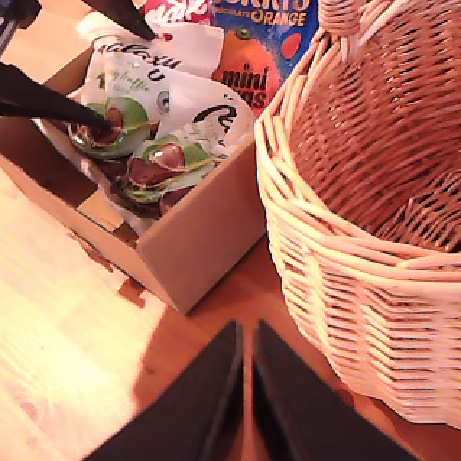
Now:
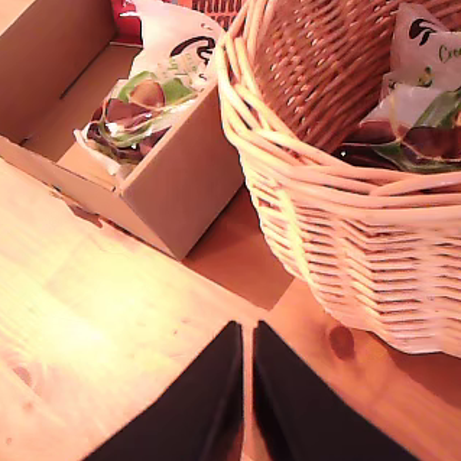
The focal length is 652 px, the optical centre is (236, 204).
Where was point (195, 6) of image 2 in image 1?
[224, 80]
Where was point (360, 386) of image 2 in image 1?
hidden
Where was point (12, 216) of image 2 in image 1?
[31, 256]
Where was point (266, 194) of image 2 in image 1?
[293, 259]
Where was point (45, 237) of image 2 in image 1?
[62, 280]
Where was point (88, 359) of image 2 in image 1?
[97, 401]
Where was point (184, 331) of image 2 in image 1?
hidden
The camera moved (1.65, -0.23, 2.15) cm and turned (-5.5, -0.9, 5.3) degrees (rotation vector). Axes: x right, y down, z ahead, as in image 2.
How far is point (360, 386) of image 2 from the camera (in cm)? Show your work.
Same point in image 1: hidden, so can't triangulate
Estimated depth ≈ 28.4 cm
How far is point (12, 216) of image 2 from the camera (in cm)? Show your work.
Same point in image 1: (31, 256)
Lens distortion: small
Without the rotation = (31, 256) rotated by (5.5, 0.9, -5.3) degrees = (46, 211)
Disparity in x = 46 − 12 = 34 px
Pixels from centre = 46 − 236 = -190 px
Depth = (focal length × move right − pixels from centre × move ahead) ÷ disparity = (652 × 1.65 − (-190) × 2.15) ÷ 34 = (1075.8 − (-408.5)) ÷ 34 = 1484.3 ÷ 34 = 43.7 cm
